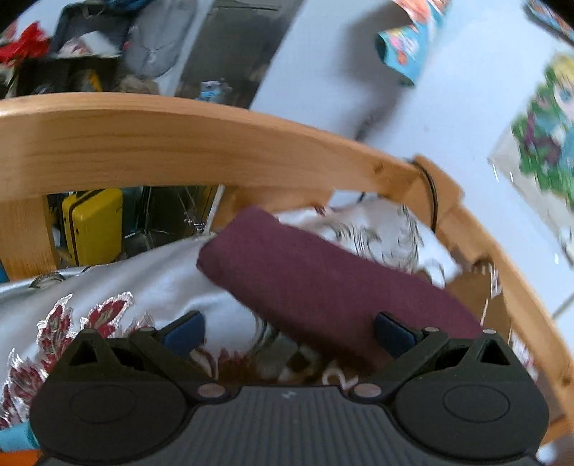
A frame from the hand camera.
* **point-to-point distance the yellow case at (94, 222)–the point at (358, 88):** 1157 mm
